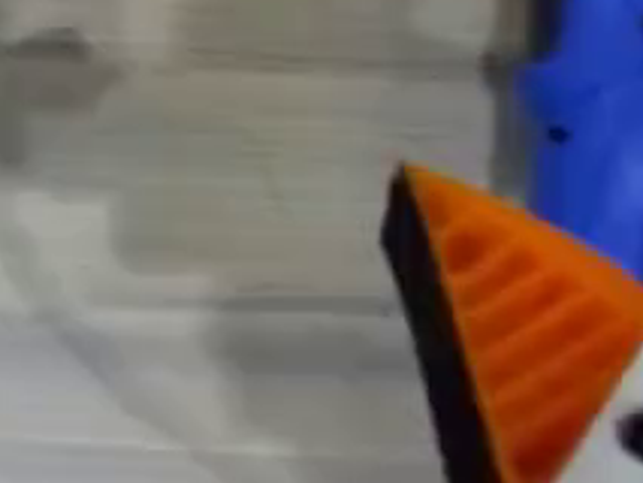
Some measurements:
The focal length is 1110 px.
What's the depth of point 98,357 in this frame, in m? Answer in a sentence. Point 98,357 appears at a camera distance of 0.409 metres.
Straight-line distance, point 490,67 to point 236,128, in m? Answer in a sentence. Point 490,67 and point 236,128 are 0.092 metres apart.
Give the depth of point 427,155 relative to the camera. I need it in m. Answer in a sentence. The distance from the camera to point 427,155 is 0.410 metres.
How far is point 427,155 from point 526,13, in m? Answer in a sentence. A string stretched from point 427,155 to point 526,13 would measure 0.060 metres.
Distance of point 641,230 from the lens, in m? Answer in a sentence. Along the camera's viewing axis, point 641,230 is 0.388 metres out.
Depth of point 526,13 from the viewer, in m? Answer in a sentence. From the viewpoint of this photo, point 526,13 is 0.402 metres away.
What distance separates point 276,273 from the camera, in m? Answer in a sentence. Looking through the camera, point 276,273 is about 0.412 metres away.
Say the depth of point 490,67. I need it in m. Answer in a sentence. From the lens, point 490,67 is about 0.405 metres away.
